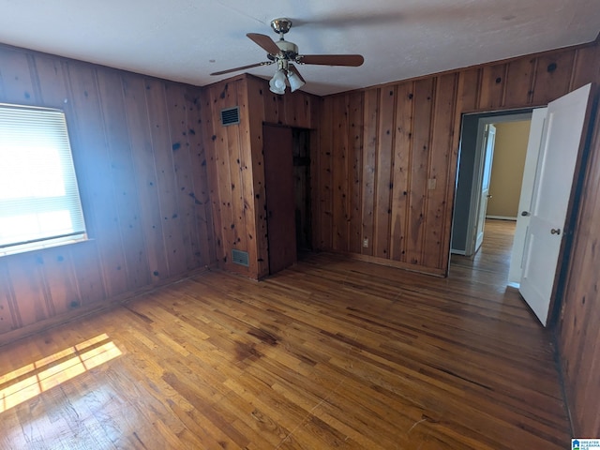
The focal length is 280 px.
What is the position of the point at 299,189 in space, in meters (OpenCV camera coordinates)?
(-0.01, -0.63, 5.00)

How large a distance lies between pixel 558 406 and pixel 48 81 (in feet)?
15.6

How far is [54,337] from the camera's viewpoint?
2.59 metres

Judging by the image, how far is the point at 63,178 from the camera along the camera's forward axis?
108 inches

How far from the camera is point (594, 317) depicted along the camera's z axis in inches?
62.1

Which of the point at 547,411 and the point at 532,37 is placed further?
the point at 532,37

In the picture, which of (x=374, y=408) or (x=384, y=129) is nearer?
(x=374, y=408)

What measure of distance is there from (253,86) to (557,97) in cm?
327

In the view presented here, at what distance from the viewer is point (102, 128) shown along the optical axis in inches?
117

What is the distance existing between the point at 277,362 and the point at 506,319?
7.40ft

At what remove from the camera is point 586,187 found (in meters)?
2.20

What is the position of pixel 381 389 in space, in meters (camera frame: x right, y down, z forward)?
(0.55, 1.12, 1.88)

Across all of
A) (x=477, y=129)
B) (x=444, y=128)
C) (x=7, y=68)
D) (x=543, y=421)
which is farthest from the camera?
(x=477, y=129)

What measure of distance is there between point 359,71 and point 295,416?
345 cm

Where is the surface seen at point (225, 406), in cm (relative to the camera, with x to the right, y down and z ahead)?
(-48, 117, 179)

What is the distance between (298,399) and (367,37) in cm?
288

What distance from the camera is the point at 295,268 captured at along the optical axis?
4.16 meters

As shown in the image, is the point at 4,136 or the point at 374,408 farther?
the point at 4,136

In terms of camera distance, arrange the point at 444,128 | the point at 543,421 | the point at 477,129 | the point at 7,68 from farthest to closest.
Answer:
the point at 477,129
the point at 444,128
the point at 7,68
the point at 543,421

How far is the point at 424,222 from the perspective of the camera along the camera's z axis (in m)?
3.85

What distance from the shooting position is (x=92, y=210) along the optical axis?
296 cm

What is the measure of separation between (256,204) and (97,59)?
7.13 ft

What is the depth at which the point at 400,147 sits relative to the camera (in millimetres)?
3902
